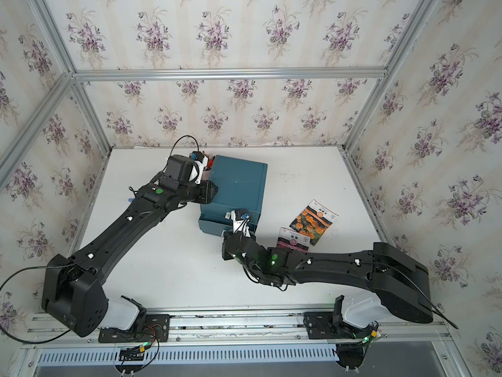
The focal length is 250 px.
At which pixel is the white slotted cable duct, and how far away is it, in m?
(320, 351), 0.714 m
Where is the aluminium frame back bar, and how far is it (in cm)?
(179, 72), 96.9 cm
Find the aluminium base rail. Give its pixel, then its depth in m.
(222, 325), 0.764 m
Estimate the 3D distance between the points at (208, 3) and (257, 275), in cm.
82.5
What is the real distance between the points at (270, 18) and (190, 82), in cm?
36.8
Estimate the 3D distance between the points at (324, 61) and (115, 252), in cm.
95.8
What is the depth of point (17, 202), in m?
0.72
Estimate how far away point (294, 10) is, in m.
0.84
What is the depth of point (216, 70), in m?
0.97
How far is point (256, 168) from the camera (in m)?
0.86
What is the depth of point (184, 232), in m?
0.92
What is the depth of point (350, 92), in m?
1.06
